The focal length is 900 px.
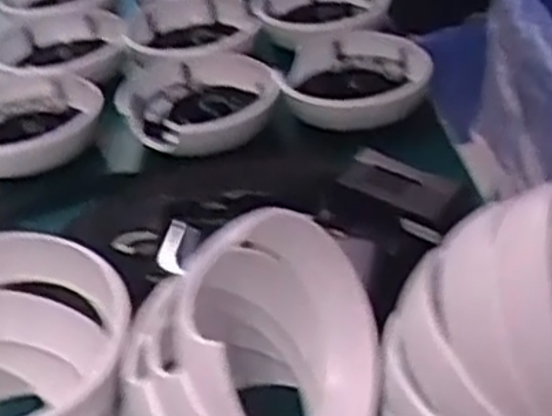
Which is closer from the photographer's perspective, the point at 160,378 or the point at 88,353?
the point at 160,378

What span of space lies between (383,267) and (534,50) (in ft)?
0.517

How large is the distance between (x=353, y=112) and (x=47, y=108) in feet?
0.816

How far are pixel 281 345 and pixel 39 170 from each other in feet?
0.929

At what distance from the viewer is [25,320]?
47.0 centimetres

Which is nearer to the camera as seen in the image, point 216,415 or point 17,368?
point 216,415

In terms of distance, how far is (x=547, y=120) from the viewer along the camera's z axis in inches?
20.01

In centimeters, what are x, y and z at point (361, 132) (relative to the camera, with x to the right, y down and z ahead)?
(6.4, -5.6, 66.8)

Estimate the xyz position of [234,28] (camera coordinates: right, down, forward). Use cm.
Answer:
(-3.8, -16.6, 83.1)

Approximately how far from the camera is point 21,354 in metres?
0.475

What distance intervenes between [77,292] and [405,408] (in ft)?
0.573

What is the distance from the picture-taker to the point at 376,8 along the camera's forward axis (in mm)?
831

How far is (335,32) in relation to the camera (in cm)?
77.0

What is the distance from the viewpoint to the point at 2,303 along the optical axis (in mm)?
466

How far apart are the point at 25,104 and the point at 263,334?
0.364 meters

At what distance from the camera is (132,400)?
1.282 feet

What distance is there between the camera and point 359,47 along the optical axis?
75.0 centimetres

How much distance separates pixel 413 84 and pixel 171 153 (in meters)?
0.193

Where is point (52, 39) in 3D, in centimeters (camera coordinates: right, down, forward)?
(-20.8, -15.7, 84.7)

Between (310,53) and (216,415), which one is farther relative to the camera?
(310,53)

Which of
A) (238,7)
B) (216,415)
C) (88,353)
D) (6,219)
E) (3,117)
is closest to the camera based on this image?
(216,415)

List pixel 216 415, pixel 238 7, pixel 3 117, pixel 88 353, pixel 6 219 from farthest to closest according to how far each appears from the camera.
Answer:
pixel 238 7 → pixel 3 117 → pixel 6 219 → pixel 88 353 → pixel 216 415

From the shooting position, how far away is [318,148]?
2.222 feet
